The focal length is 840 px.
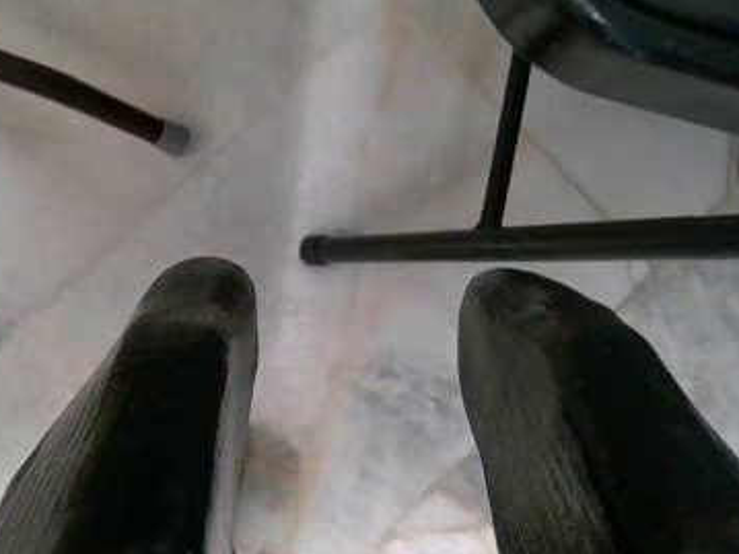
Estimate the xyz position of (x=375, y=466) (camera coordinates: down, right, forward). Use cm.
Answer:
(15.4, 0.4, 67.4)

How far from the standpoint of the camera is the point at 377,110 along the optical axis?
0.703 m

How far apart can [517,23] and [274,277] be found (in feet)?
1.301

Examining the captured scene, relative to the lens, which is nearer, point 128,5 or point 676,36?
point 676,36

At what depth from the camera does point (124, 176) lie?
66.2cm

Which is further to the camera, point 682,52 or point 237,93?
point 237,93

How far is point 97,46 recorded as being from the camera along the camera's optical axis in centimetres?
67.2

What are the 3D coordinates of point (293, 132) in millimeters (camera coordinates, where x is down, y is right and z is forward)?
(-119, -64, 689)

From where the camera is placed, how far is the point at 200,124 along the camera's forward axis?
0.677 meters

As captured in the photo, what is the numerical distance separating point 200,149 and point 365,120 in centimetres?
13.9

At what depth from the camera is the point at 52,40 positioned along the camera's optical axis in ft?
2.185

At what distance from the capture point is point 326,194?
2.259 feet

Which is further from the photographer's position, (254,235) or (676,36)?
(254,235)

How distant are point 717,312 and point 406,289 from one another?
27.6 centimetres

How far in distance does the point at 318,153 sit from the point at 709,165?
1.146ft

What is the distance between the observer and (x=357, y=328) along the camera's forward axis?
68.3 cm

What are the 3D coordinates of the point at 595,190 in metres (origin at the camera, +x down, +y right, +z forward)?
(-0.075, 0.195, 0.743)

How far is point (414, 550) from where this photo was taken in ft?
2.202

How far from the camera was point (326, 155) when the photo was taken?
69.2 centimetres

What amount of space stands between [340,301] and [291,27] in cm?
23.3

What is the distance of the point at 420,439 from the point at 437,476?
0.108 feet
